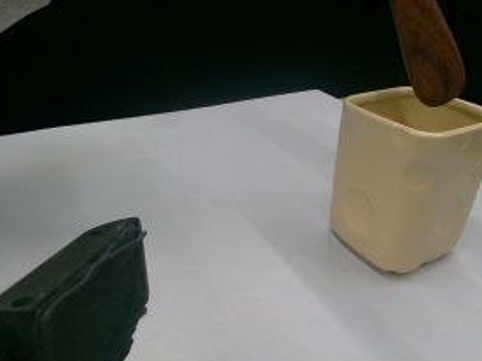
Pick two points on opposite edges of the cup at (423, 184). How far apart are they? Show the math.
Physical span ≈ 9.6 cm
Edge pixels: (336, 164), (474, 197)
Span in pixels = √((474 - 336)² + (197 - 164)²) = 142 px
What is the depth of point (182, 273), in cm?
26.5
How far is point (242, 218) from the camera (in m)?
0.323
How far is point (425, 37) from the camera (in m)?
0.208
